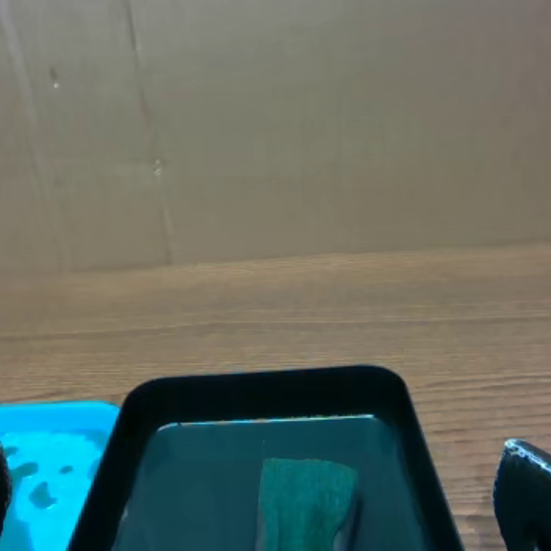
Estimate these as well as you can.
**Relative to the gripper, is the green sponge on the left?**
no

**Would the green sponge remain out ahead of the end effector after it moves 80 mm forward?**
yes

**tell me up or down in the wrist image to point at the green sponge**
down

